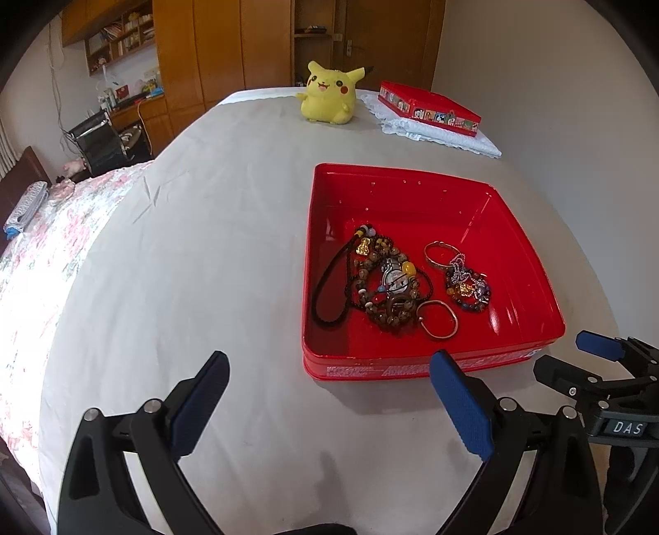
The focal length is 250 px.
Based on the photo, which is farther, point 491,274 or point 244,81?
point 244,81

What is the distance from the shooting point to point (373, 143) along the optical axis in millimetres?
463

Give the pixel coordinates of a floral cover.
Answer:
(37, 263)

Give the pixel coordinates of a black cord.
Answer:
[334, 322]

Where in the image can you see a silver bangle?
[438,319]

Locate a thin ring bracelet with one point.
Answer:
[440,250]

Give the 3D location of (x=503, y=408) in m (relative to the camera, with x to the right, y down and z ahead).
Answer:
(0.058, 0.043, 0.062)

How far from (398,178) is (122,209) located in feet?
1.515

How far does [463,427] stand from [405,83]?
2807 millimetres

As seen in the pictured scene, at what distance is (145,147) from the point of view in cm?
162.3

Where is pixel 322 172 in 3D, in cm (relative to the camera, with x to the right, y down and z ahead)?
(-0.9, -12.8, 28.2)

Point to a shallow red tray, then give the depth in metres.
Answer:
(531,263), 0.218 metres

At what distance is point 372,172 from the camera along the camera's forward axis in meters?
0.286

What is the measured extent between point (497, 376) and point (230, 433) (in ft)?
0.843

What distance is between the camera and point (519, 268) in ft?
0.788

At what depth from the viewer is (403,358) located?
0.154 m

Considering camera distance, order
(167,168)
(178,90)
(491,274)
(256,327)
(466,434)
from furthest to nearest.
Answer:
(178,90) > (167,168) > (491,274) > (256,327) > (466,434)

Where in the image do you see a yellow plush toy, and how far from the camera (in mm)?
(329,96), 444 mm

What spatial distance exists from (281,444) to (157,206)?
381 millimetres

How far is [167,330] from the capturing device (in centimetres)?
21.6

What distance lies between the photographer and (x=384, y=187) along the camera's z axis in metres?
0.300

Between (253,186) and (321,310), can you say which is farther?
(253,186)

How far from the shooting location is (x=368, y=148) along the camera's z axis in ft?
1.468
